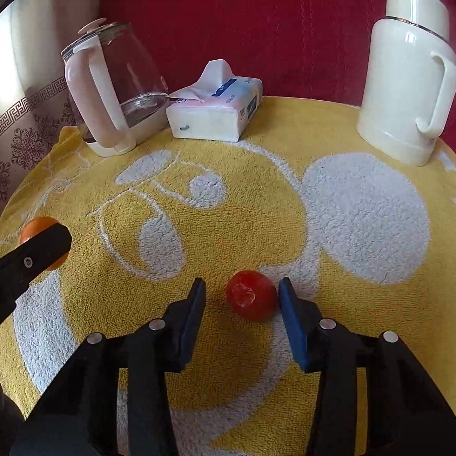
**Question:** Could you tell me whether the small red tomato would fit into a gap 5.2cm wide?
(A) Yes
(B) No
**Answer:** A

